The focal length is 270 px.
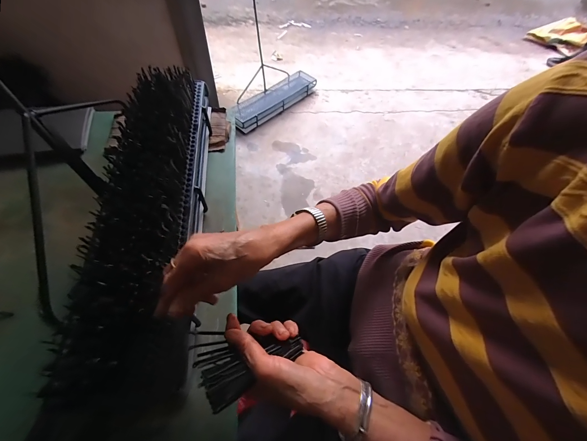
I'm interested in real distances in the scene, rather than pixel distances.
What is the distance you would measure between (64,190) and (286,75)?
1.610 m

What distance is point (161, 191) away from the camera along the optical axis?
404 millimetres

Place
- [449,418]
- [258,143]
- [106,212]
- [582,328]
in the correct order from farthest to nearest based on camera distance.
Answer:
[258,143] > [106,212] > [449,418] > [582,328]

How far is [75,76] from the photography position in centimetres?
128.1

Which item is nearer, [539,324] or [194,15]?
[539,324]

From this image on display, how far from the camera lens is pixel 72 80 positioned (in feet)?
4.226

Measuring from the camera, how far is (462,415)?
266 mm

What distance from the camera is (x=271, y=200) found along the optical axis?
1299mm

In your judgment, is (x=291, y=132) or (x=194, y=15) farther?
(x=291, y=132)

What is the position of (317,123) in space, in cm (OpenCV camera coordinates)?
(14.9, -61.0, 169.1)

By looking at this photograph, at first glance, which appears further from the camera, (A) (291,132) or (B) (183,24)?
(A) (291,132)

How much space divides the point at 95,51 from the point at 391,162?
1.552 metres

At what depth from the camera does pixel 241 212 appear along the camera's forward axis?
1261mm

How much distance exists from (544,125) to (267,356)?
30.3cm

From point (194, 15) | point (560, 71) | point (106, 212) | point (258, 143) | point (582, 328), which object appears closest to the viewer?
point (582, 328)

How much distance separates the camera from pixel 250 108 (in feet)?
5.120

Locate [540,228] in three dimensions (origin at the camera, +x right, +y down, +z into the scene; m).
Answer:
(0.168, 0.005, 0.182)

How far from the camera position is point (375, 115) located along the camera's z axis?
1767 mm

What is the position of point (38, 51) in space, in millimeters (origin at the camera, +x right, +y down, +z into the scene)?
(-1121, -740, 1175)

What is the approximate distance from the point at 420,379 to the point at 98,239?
0.441 meters

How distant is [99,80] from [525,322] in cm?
176.2

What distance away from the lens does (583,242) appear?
15.7 centimetres

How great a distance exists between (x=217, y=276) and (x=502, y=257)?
0.255 meters
